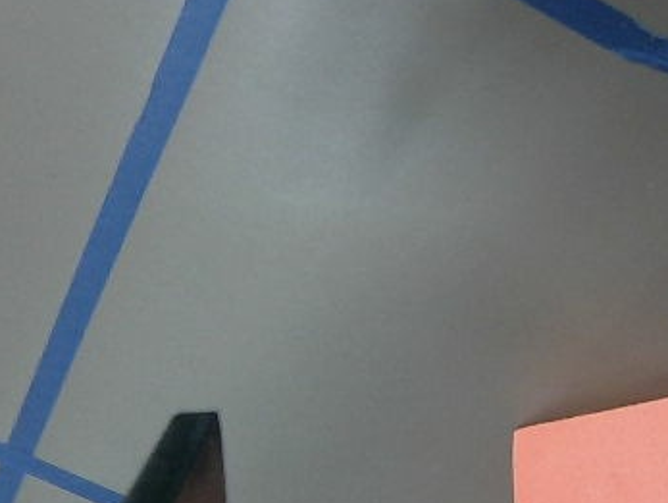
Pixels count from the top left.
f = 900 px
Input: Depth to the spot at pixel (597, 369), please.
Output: Roughly 28.1 cm.
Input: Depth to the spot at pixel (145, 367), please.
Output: Roughly 31.6 cm.
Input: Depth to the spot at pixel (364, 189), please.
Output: Roughly 26.2 cm.
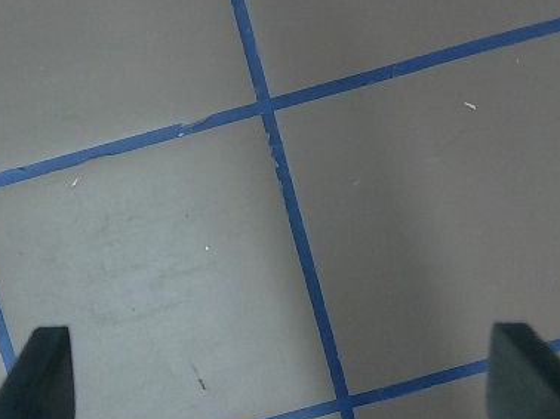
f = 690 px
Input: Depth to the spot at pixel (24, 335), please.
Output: Roughly 52.5 cm.
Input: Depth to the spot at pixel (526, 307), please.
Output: Roughly 54.7 cm.
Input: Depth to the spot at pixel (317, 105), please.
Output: Roughly 51.5 cm.
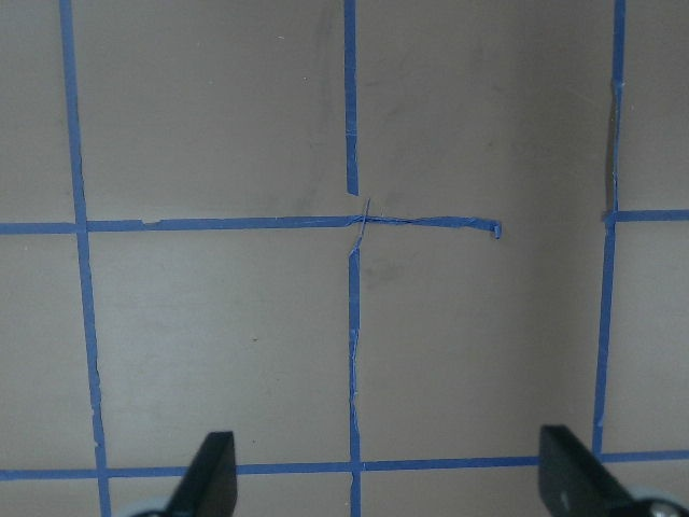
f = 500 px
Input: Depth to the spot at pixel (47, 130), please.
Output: Roughly 43.7 cm.
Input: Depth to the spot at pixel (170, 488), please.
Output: Roughly 48.9 cm.
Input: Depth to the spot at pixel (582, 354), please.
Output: Roughly 47.9 cm.
